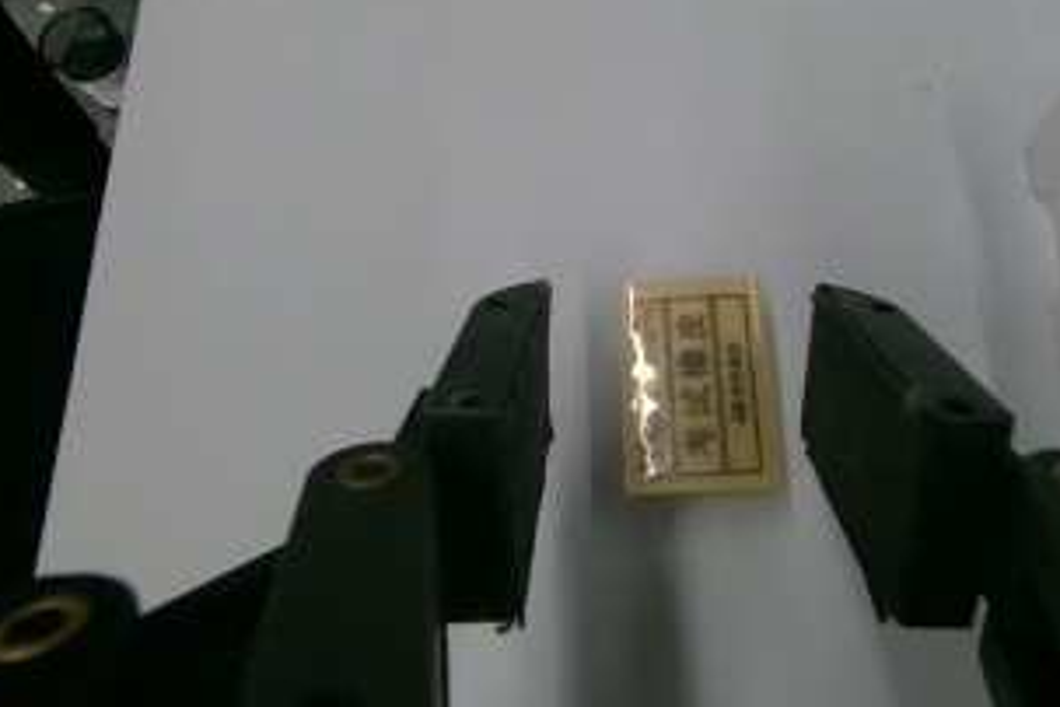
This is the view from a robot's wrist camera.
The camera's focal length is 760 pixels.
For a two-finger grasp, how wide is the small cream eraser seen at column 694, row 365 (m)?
0.022 m

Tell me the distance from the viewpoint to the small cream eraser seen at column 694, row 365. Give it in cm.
11.6 cm

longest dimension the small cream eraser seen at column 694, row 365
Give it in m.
0.032 m

